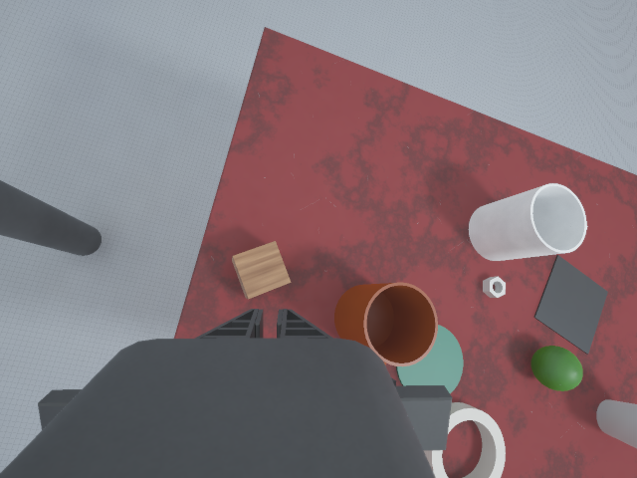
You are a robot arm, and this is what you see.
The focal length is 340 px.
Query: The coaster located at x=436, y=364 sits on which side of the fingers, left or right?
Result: Right
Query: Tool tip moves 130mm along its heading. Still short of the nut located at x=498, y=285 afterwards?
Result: Yes
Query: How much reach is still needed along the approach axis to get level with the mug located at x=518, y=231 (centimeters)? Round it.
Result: 25cm
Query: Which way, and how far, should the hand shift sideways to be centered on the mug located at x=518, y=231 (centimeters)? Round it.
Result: Right 27cm
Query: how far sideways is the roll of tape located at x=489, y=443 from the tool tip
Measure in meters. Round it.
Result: Right 0.25m
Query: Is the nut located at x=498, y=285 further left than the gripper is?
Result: No
